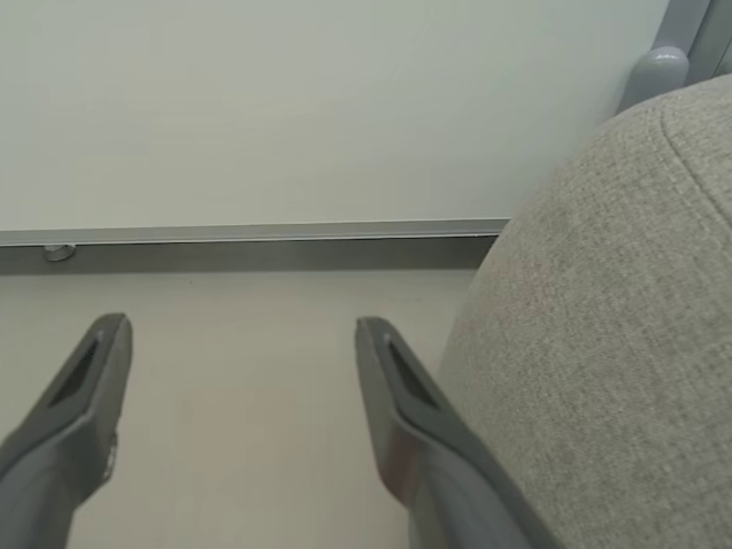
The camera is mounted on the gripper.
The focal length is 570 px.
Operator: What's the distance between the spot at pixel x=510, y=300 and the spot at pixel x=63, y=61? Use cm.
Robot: roughly 38.5 centimeters
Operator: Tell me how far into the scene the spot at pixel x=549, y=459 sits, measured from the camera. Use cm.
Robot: roughly 18.1 centimeters
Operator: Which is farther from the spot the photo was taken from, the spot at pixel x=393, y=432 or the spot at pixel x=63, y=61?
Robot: the spot at pixel x=63, y=61
